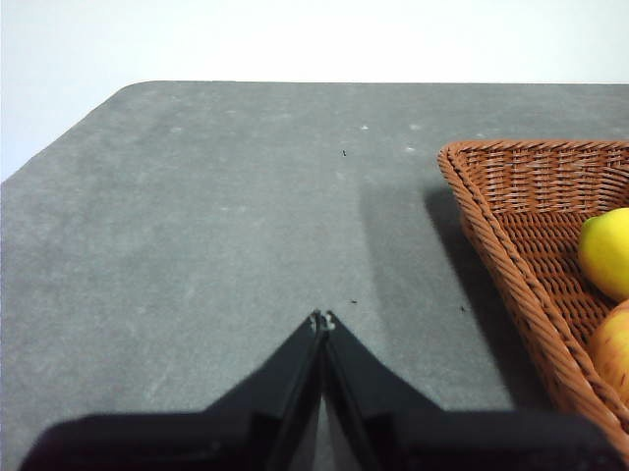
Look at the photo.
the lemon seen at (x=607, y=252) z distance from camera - 273 mm
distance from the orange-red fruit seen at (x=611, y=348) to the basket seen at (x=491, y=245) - 76 mm
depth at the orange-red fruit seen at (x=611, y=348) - 209 mm
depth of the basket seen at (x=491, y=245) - 253 mm
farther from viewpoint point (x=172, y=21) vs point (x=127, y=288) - point (x=172, y=21)
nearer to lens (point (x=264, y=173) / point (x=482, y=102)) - point (x=264, y=173)
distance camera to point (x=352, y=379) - 89 mm
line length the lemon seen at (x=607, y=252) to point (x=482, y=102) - 431 mm
